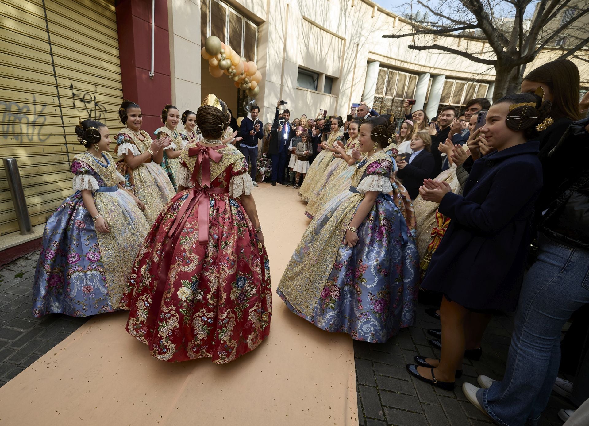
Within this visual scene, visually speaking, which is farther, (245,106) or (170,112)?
(245,106)

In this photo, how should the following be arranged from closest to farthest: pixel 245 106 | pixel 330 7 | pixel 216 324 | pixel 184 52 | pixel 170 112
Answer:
1. pixel 216 324
2. pixel 170 112
3. pixel 184 52
4. pixel 245 106
5. pixel 330 7

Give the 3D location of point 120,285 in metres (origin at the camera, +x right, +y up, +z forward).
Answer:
(-1.57, -0.65, 2.37)

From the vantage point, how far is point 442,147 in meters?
2.56

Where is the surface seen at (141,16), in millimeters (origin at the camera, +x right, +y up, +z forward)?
(-2720, 3490, 4664)

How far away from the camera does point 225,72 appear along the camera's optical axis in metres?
6.77

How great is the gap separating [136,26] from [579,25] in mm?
15212

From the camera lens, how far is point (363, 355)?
2205mm

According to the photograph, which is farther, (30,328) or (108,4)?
(108,4)

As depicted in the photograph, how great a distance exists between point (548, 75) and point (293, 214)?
4220 mm

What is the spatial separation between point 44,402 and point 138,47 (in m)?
5.34

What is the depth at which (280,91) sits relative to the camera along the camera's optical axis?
9.56 metres

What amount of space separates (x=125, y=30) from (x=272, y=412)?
6100mm

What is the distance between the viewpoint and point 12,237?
3342 millimetres

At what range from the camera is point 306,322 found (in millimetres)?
2520

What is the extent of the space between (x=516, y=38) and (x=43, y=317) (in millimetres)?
8468

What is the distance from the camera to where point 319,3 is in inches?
401

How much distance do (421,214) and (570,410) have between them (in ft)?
5.94

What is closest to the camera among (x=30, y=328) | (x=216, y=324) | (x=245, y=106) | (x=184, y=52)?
(x=216, y=324)

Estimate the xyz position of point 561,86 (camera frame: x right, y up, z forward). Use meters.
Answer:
(1.70, 0.80, 1.67)

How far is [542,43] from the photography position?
5.27 meters

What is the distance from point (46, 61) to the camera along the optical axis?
372cm

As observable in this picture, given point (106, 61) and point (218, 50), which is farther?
point (218, 50)
